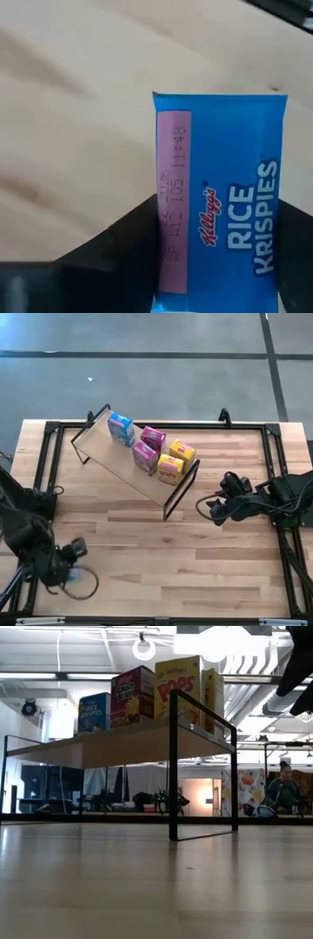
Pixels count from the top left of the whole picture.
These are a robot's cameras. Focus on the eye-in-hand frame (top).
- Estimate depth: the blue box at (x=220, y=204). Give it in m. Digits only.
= 0.08
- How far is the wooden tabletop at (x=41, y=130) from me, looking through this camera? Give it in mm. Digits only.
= 255
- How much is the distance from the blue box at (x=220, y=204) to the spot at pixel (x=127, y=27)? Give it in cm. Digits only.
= 20
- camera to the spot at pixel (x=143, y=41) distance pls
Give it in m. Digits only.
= 0.24
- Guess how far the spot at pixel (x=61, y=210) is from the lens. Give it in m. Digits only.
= 0.26
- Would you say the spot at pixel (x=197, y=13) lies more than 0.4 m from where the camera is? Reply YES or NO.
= NO
